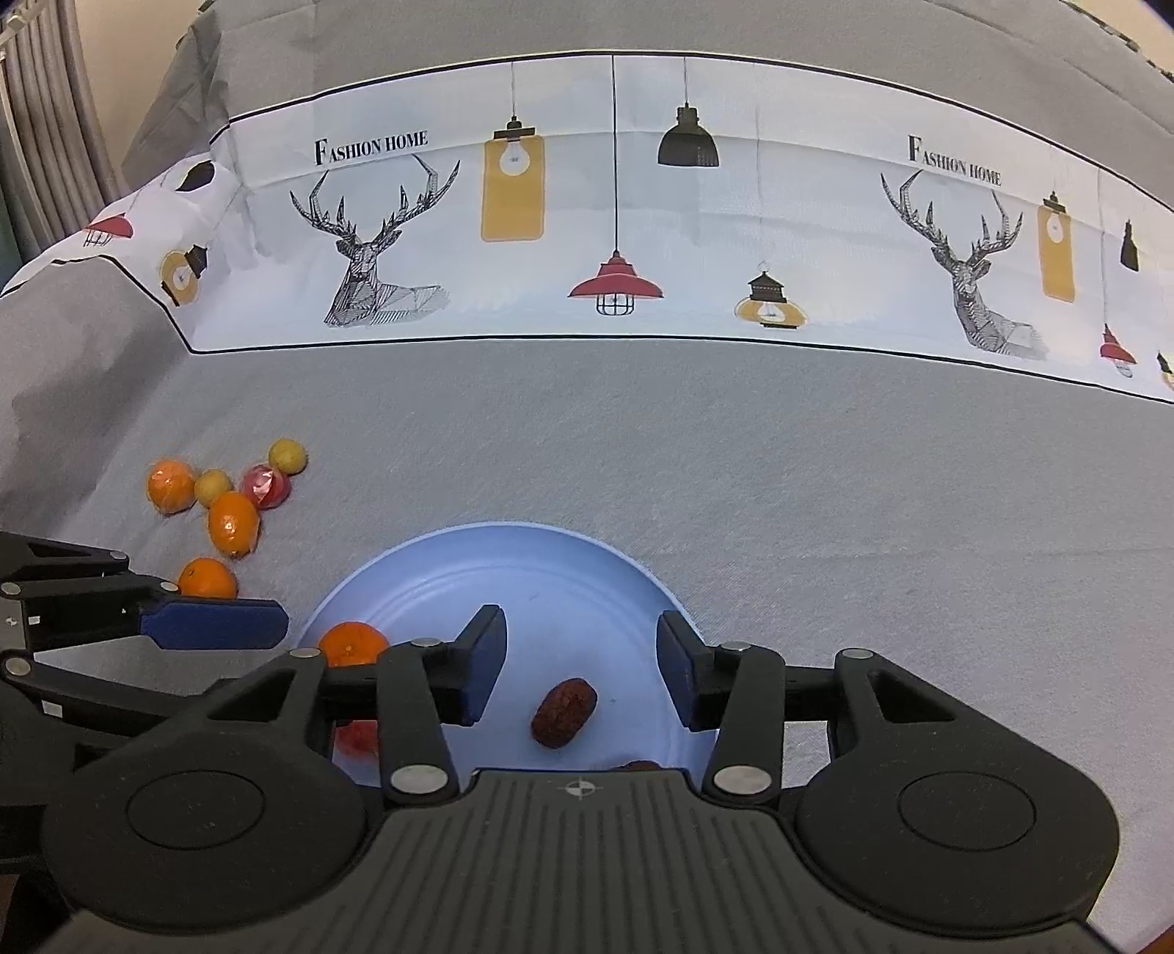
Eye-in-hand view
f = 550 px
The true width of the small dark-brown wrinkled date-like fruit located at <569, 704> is 20 mm.
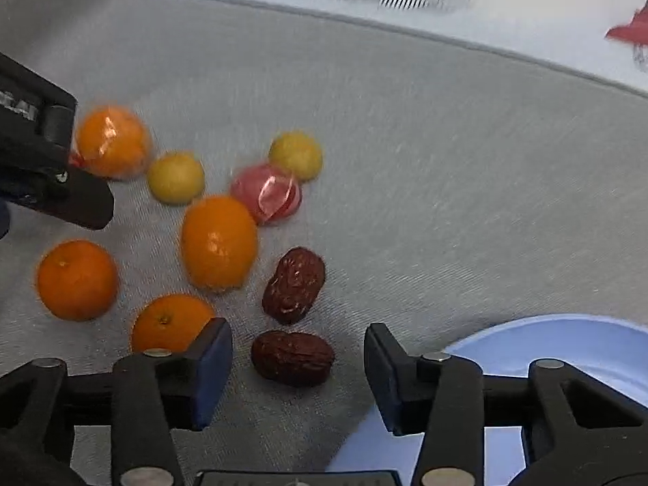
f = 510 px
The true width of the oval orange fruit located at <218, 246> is 34 mm.
